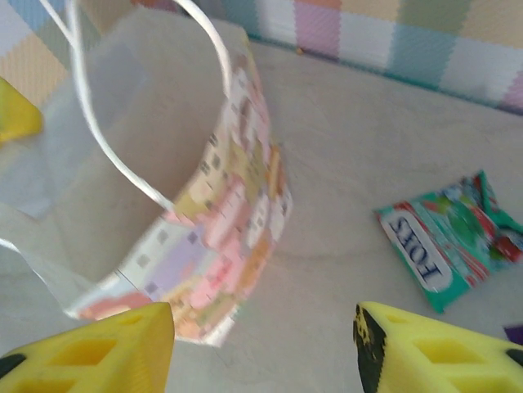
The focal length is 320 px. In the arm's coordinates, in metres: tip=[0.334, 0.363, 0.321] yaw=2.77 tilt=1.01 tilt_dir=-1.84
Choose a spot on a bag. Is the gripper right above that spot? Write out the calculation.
Bag: at (212, 237)
Spot straight below the gripper: (305, 370)
Offset right in the image ~ -0.046 m
Offset up in the image ~ 0.069 m
Image right, in the arm's axes = (cos(yaw), sin(yaw)) = (cos(2.77), sin(2.77)) = (-0.932, 0.363)
Image up, in the arm's axes = (-sin(yaw), cos(yaw)) = (-0.363, -0.932)
Move = offset right * image right + offset up * image up = -0.046 * (-0.932, 0.363) + 0.069 * (-0.363, -0.932) = (0.018, -0.081) m
Goal = tip + move = (0.334, 0.363) + (0.018, -0.081) = (0.352, 0.282) m
Distance to move = sqrt(0.018**2 + (-0.081)**2) = 0.083 m
Lined up (within 0.02 m)? 0.083 >= 0.02, so no
